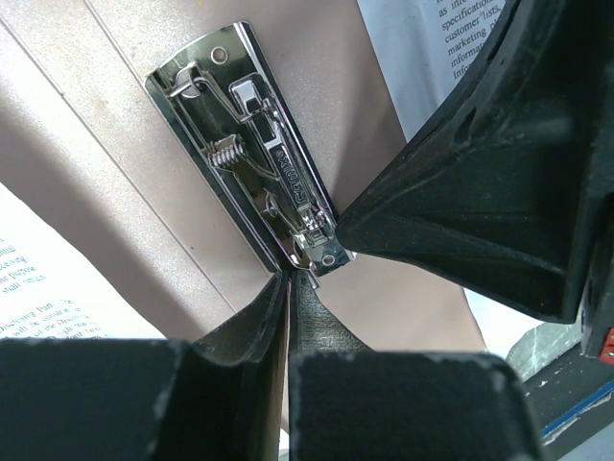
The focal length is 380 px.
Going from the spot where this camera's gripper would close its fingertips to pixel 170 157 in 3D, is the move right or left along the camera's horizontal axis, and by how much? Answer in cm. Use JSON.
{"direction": "left", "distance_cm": 3.8}

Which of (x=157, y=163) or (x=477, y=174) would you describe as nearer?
(x=477, y=174)

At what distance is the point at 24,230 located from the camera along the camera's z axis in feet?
0.388

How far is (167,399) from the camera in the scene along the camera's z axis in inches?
1.21

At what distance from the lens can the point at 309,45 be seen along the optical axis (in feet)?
0.381

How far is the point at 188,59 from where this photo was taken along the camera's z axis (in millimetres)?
110

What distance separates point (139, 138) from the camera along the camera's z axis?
117mm

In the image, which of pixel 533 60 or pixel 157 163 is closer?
pixel 533 60

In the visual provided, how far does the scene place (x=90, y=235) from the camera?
0.127m

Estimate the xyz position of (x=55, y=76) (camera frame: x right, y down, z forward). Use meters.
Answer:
(-0.070, -0.044, 0.104)

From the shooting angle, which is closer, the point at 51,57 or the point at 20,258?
the point at 51,57

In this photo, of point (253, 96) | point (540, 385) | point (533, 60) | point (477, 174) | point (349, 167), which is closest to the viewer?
point (533, 60)

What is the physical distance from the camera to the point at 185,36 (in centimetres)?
10.7

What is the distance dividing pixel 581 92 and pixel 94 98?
0.119 meters

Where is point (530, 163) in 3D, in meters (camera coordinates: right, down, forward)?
(0.050, -0.016, 0.084)

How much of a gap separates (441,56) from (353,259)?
0.084m

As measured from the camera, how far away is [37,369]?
0.106 ft

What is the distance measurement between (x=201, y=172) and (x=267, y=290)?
4.6cm

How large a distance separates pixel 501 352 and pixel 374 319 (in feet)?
0.325

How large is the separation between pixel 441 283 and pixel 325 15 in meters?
0.129

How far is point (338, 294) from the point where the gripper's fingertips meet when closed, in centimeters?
3.0

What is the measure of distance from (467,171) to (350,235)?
0.055 metres

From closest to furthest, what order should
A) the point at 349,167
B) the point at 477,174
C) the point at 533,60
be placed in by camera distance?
the point at 533,60 → the point at 477,174 → the point at 349,167

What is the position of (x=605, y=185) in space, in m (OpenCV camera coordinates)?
(0.057, -0.009, 0.070)

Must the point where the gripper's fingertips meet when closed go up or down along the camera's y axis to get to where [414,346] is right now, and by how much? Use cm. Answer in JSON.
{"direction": "down", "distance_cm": 4.3}

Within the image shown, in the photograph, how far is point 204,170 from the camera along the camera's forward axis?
12.7cm

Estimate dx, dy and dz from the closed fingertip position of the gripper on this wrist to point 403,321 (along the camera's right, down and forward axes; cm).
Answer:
(5.5, 2.7, 3.9)
